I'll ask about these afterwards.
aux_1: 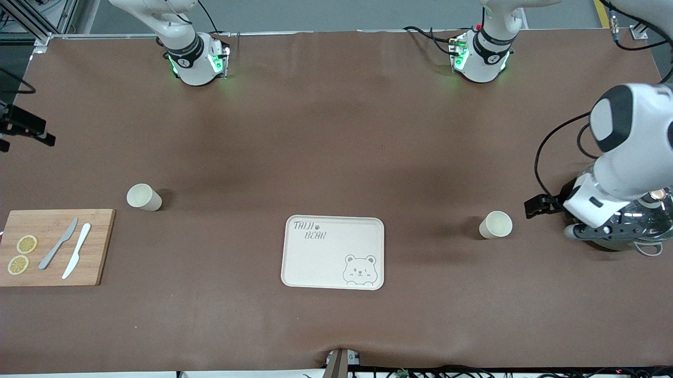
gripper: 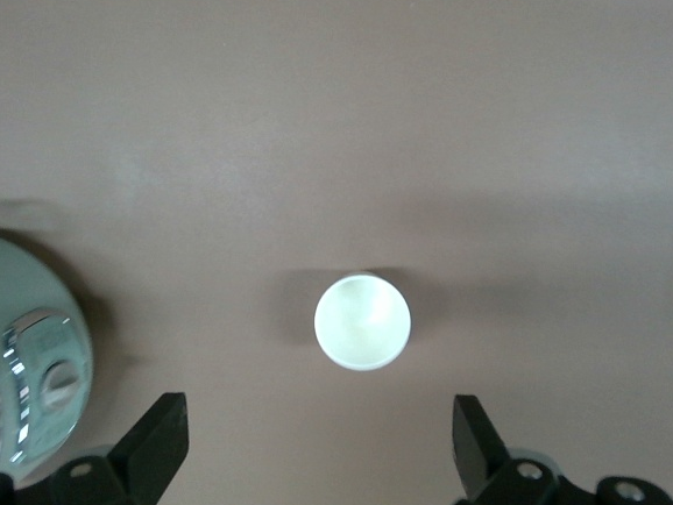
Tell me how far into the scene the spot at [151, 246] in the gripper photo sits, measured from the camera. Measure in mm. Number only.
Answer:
444
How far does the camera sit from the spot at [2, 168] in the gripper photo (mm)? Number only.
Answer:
438
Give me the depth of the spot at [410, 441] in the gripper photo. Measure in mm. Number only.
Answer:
462
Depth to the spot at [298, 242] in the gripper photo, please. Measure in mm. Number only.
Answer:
439
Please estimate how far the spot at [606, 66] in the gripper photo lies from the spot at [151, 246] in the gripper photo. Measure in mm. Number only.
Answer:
464
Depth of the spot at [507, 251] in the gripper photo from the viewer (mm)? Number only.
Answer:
433
